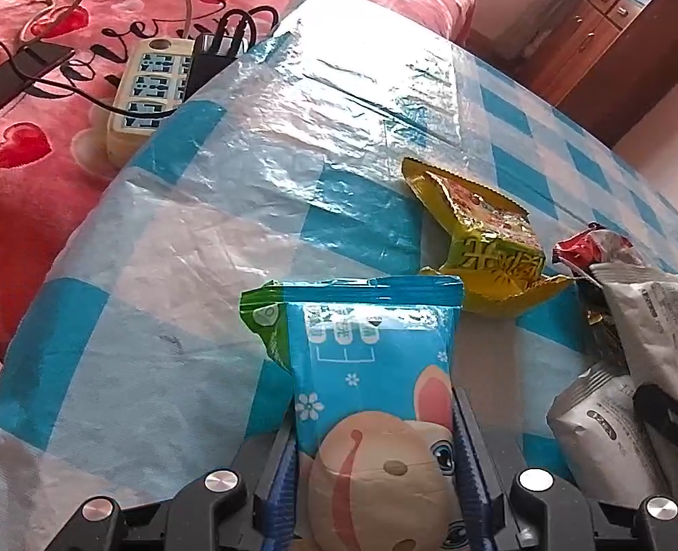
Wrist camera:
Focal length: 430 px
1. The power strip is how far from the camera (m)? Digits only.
0.302
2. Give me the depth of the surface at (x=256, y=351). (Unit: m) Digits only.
0.139
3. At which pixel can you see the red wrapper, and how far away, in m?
(x=590, y=247), 0.235 m
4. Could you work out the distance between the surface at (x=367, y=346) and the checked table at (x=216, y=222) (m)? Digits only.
0.087
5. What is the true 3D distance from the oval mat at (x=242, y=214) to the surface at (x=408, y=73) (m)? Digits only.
Oval mat not found
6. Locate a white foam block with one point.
Not in the image
